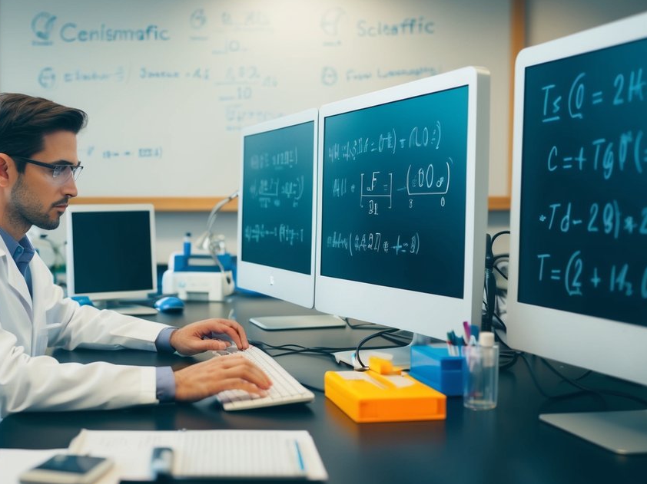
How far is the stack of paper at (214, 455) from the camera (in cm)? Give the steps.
Edge pixels: (72, 452), (319, 454)
Real span ≈ 29.7 cm
Span in the image = √((319 - 72)² + (454 - 452)²) = 247 px
Focal length ≈ 640 px
Distance from the camera = focal length × real span / span in the image = 640 × 29.7 / 247 = 77.0 cm
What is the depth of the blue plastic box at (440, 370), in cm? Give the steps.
Edge pixels: (408, 371), (465, 371)
Real span ≈ 9.0 cm
Span in the image = 465 - 408 = 57 px
Distance from the camera = focal length × real span / span in the image = 640 × 9.0 / 57 = 101.1 cm
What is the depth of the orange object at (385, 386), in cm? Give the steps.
Edge pixels: (326, 397), (442, 393)
Real span ≈ 16.8 cm
Span in the image = √((442 - 326)² + (397 - 393)²) = 116 px
Distance from the camera = focal length × real span / span in the image = 640 × 16.8 / 116 = 92.7 cm
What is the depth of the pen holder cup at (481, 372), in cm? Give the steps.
Edge pixels: (482, 344), (480, 410)
Real span ≈ 10.0 cm
Span in the image = √((482 - 480)² + (410 - 344)²) = 66 px
Distance from the camera = focal length × real span / span in the image = 640 × 10.0 / 66 = 97.0 cm
